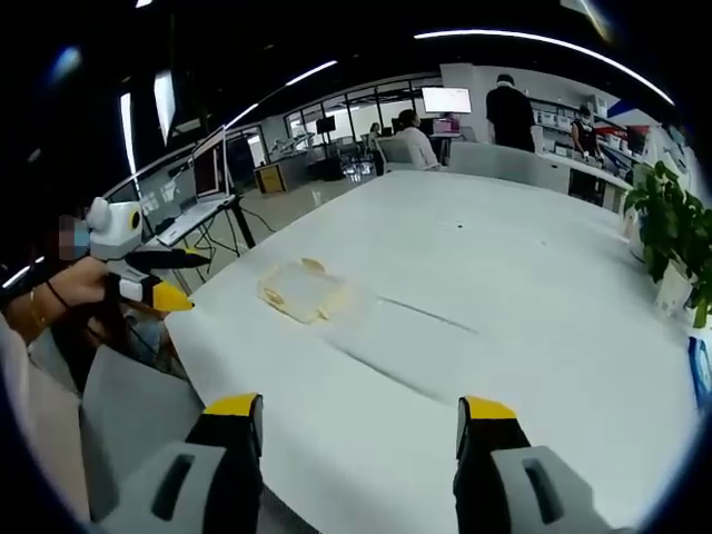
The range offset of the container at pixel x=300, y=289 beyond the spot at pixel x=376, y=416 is 20 centimetres.
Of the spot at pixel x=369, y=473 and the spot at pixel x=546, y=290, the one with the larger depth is the spot at pixel x=546, y=290.
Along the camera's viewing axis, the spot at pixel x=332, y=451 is 19 centimetres out.
